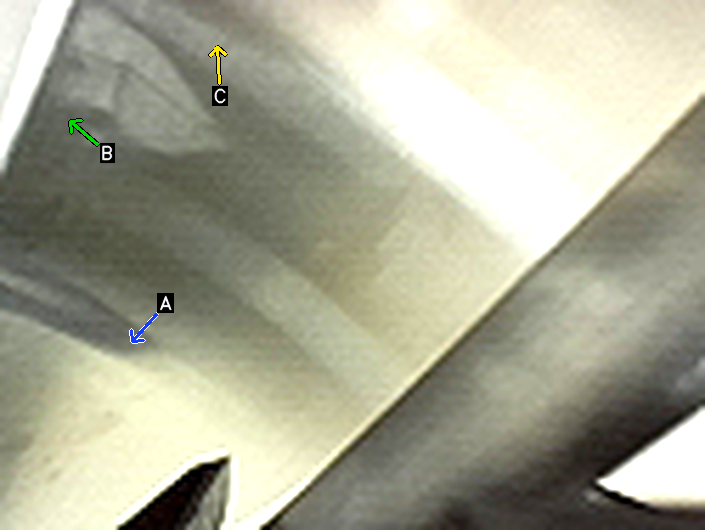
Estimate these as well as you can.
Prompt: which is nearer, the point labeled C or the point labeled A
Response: The point labeled C.

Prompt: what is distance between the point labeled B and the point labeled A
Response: ~0.090 metres.

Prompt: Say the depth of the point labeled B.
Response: ~0.109 metres.

